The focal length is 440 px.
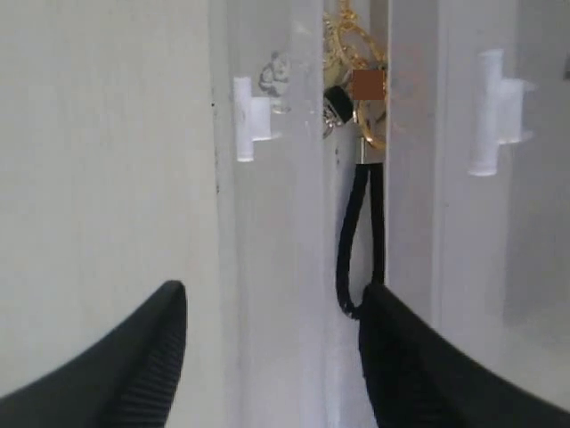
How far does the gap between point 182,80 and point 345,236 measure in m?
0.105

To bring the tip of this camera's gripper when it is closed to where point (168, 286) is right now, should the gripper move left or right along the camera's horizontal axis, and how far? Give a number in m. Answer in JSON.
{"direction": "left", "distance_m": 0.028}

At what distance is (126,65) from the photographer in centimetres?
16.7

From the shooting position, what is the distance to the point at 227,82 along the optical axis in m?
0.187

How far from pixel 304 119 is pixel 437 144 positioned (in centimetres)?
8.0

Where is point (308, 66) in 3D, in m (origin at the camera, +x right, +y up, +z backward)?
(0.012, 0.060, -0.204)

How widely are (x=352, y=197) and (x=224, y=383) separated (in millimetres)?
105

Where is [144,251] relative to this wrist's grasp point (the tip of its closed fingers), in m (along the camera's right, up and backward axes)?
(-0.055, 0.009, -0.057)

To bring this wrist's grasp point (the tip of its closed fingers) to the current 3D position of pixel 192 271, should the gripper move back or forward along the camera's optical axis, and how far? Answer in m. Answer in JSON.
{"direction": "forward", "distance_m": 0.068}

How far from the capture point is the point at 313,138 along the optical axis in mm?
209

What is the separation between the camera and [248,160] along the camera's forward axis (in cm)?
19.5

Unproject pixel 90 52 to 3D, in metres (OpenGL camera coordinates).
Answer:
(-0.070, 0.052, -0.161)

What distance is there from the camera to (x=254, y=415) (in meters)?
0.210

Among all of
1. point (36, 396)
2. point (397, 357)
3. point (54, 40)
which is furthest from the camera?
point (54, 40)

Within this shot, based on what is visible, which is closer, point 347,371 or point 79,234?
point 79,234

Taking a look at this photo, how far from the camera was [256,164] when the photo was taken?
7.76 inches

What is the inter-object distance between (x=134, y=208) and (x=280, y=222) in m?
0.066

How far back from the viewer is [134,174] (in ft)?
0.566

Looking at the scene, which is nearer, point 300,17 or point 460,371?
point 460,371

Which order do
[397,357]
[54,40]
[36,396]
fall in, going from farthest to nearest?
[54,40]
[397,357]
[36,396]

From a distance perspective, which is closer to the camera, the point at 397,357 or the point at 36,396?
the point at 36,396

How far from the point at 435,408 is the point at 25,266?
14.5 cm

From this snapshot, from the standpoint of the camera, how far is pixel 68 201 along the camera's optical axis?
0.162 metres

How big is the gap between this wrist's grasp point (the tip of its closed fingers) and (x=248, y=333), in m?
0.091

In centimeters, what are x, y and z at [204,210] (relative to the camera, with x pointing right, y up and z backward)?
(-3.4, -0.7, -18.8)

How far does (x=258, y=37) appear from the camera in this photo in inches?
7.52

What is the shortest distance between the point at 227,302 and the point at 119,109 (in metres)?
0.094
